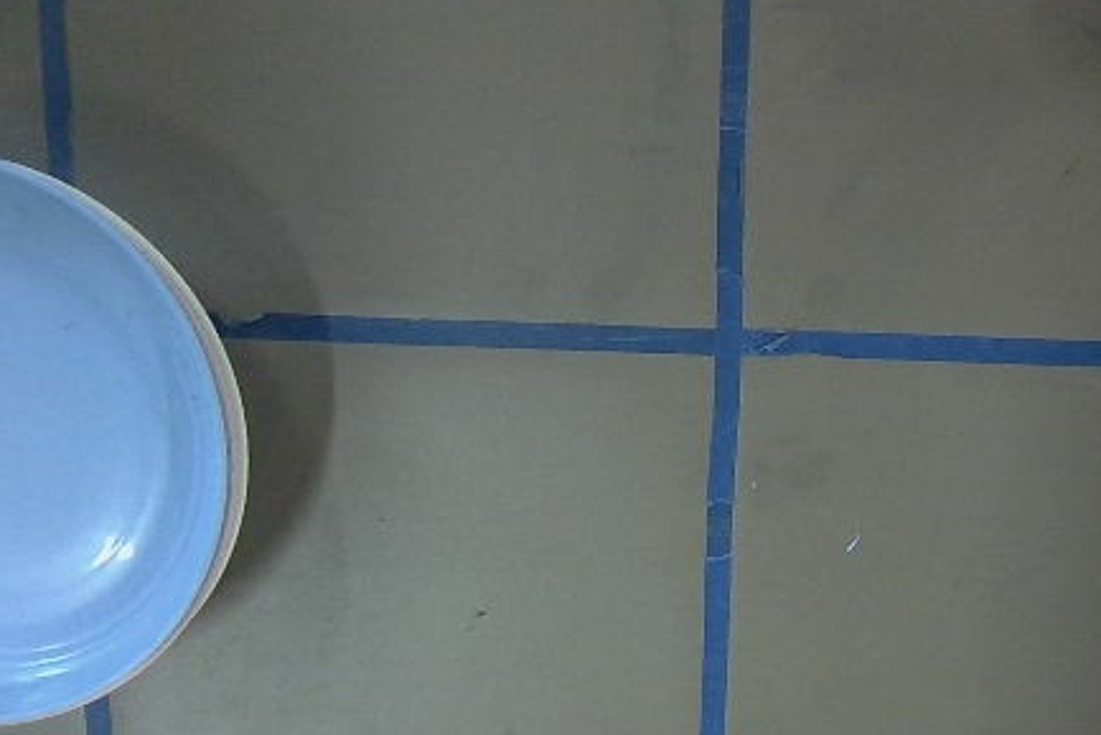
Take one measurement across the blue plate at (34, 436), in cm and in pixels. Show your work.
Real span ≈ 18.2 cm
Edge pixels: (77, 192), (77, 708)
Span in the image = 708 - 192 = 516 px
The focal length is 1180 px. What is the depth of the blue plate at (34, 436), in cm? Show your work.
Depth = focal length × real span / span in the image = 1180 × 18.2 / 516 = 41.6 cm
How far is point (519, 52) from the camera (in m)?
0.43
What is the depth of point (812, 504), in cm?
46.1
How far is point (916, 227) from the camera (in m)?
0.44
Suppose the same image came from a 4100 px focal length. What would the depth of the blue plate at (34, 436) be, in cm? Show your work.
Depth = focal length × real span / span in the image = 4100 × 18.2 / 516 = 144.6 cm
